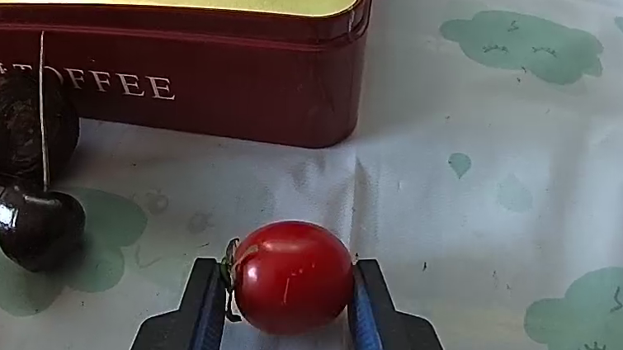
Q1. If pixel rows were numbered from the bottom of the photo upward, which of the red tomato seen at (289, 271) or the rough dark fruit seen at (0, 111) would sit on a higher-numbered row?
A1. the rough dark fruit

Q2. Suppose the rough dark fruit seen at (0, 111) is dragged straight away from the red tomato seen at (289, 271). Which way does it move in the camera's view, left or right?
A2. left

